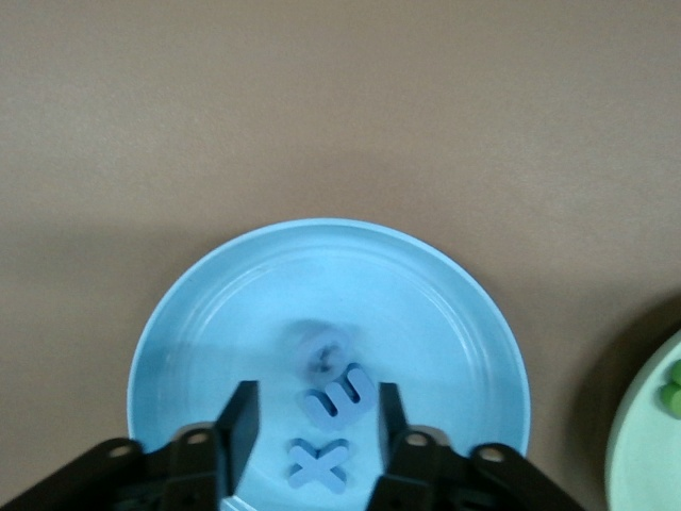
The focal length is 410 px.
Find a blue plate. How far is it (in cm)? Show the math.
Location: (424, 327)
Opposite edges: (133, 364), (522, 364)
Apparent span = 522 - 133 = 389 px
Real span ~ 18.6 cm
Depth = focal length * real span / apparent span = 410 * 18.6 / 389 = 19.6 cm
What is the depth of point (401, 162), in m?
0.212
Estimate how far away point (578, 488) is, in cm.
22.8
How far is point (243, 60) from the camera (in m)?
0.209
